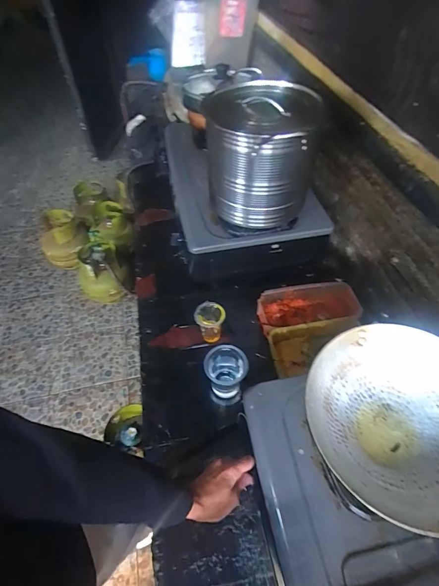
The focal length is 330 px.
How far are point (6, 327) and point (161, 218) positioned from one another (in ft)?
3.512

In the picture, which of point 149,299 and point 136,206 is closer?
point 149,299

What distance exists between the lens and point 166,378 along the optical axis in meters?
0.813

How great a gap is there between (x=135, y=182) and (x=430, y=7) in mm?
1080

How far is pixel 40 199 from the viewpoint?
223.9 cm

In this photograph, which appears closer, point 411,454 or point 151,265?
point 411,454

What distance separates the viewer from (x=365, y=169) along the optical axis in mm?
904

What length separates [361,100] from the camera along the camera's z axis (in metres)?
0.851

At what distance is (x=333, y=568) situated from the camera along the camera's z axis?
0.449 meters

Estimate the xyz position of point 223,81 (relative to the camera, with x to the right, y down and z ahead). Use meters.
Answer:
(0.013, -0.668, 1.052)

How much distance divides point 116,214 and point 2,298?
0.746m

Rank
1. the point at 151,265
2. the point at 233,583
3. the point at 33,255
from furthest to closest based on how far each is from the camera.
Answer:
the point at 33,255 → the point at 151,265 → the point at 233,583

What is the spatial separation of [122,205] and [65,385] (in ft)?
3.247

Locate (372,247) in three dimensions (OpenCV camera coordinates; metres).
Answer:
(0.433, -0.129, 0.939)

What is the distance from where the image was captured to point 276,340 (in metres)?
0.824

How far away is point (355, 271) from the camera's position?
3.444ft

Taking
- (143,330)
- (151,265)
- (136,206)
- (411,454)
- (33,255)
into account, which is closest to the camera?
(411,454)

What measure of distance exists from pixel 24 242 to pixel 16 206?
0.348m

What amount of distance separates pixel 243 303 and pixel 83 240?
105.5 cm

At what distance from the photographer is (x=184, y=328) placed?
2.920ft

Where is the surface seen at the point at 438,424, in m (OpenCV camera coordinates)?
(0.349, 0.209, 0.531)

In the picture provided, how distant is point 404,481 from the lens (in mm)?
487

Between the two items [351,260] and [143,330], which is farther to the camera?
[351,260]
